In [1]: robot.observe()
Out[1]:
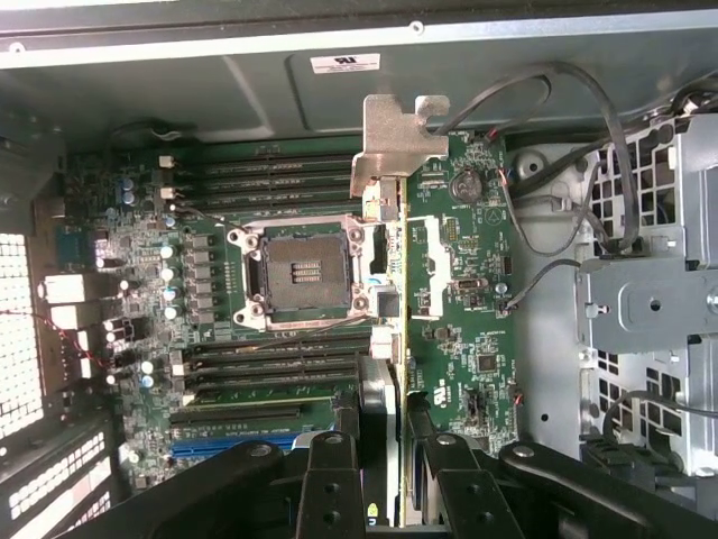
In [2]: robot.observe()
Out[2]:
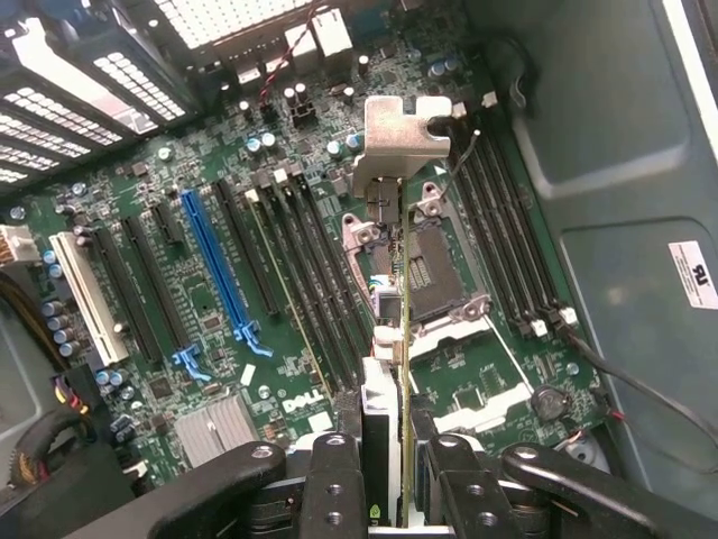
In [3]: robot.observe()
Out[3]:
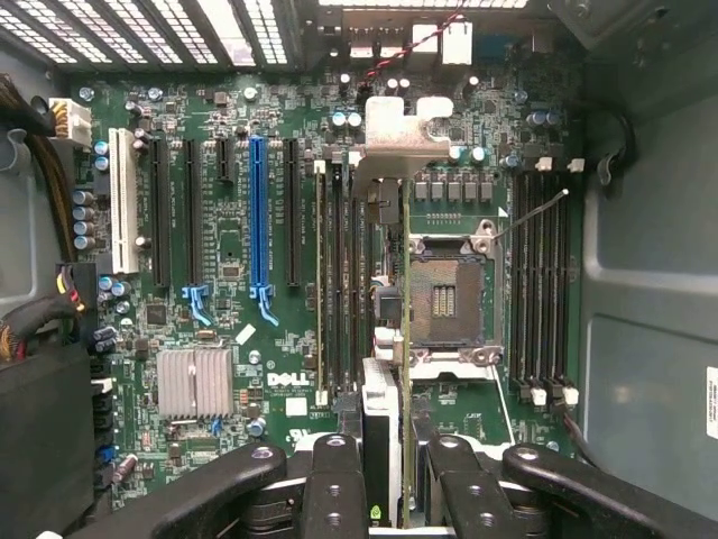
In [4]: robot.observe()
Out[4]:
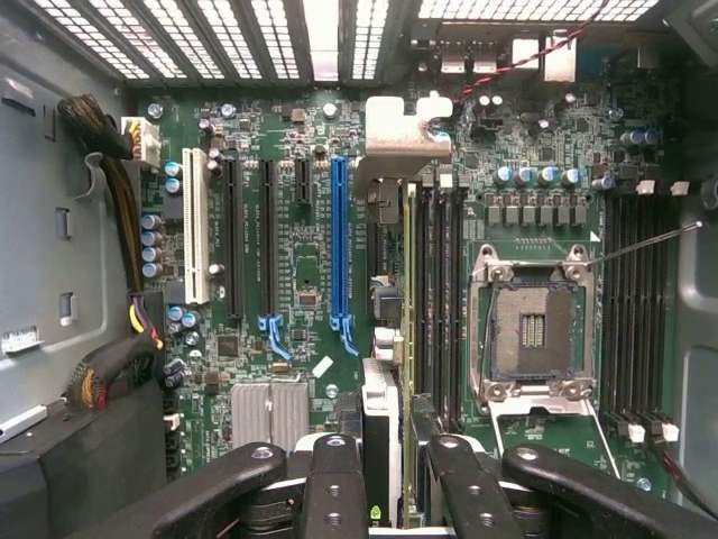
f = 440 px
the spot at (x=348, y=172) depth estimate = 257 millimeters
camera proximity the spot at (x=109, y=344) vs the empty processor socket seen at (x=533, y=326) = the spot at (x=109, y=344)
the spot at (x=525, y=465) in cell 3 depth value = 101 millimeters
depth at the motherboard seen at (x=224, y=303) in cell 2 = 276 millimeters
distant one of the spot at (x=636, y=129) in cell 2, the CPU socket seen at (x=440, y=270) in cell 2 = the CPU socket seen at (x=440, y=270) in cell 2
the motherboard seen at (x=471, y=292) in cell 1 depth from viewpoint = 307 millimeters
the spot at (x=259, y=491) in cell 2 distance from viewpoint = 99 millimeters
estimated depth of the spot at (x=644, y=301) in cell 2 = 225 millimeters
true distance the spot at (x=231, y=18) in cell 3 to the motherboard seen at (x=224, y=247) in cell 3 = 127 millimeters
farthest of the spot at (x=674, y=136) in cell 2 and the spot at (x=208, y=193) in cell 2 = the spot at (x=208, y=193) in cell 2
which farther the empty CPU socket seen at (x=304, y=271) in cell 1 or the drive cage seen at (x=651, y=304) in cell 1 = the empty CPU socket
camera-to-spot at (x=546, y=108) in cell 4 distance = 260 millimeters
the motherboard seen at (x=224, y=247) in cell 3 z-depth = 277 millimeters
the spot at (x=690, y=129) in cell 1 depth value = 232 millimeters
